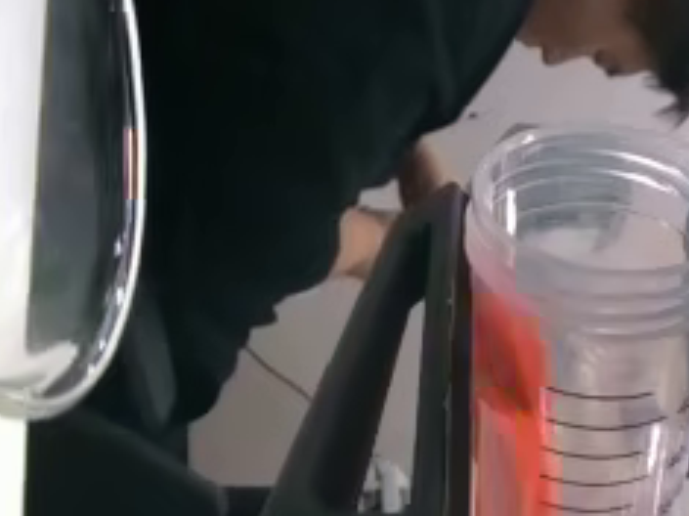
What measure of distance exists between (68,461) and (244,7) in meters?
0.34

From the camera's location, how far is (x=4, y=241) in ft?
1.15

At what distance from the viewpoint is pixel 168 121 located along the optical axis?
621 millimetres

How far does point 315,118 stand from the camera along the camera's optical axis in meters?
0.60

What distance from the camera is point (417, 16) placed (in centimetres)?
60.7

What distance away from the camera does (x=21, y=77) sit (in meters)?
0.38

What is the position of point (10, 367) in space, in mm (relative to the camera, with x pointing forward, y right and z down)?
(342, -109, 37)

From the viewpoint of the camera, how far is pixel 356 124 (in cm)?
61.6

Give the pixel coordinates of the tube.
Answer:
[587,406]

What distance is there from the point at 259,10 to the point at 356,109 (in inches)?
3.26

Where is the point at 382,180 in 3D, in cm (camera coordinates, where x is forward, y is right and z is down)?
(69.2, 3.0, -5.6)

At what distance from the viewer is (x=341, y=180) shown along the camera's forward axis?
63.3 centimetres

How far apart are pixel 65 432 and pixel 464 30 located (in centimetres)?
38.3

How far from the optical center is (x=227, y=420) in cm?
319.1
